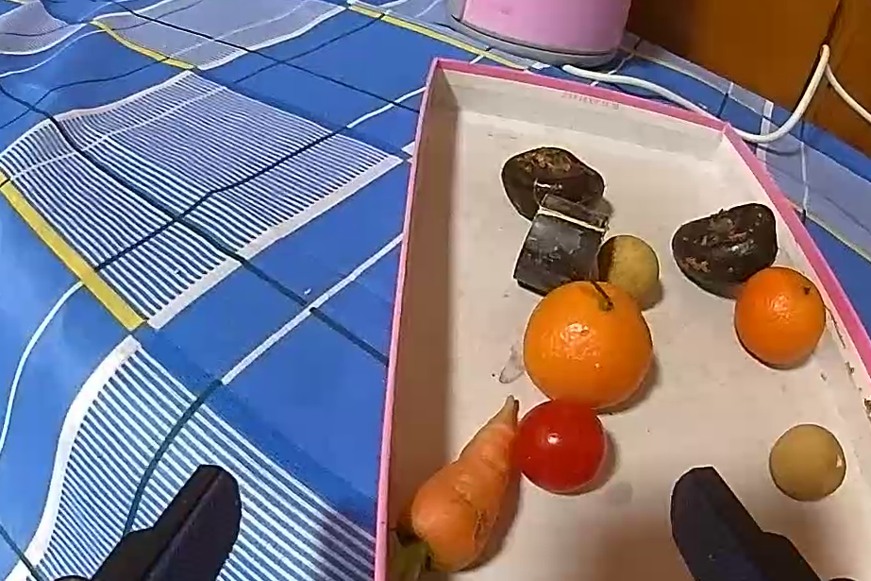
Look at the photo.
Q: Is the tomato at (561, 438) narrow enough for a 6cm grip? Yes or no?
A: yes
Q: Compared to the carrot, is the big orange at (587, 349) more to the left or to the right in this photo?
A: right
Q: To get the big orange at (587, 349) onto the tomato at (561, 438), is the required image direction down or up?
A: down
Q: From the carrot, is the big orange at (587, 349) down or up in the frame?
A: up
